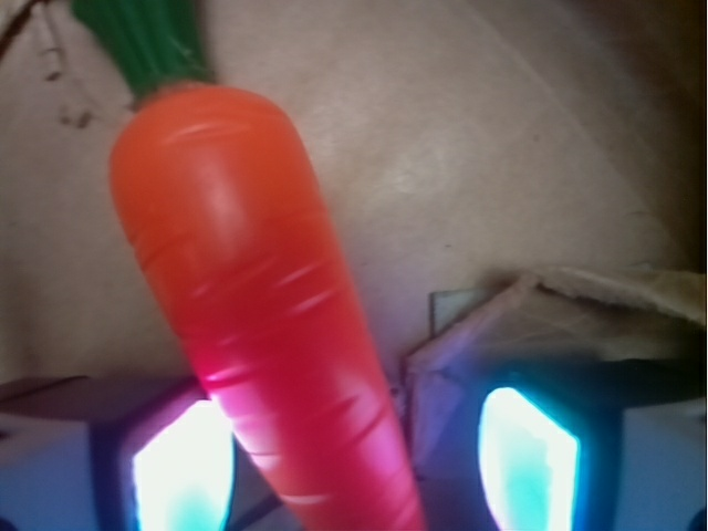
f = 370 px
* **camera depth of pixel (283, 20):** 8.3 centimeters
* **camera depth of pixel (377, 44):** 8.5 centimeters
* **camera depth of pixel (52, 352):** 8.5 centimeters
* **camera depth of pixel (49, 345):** 8.4 centimeters
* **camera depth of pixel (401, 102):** 8.7 centimeters
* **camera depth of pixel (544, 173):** 9.0 centimeters
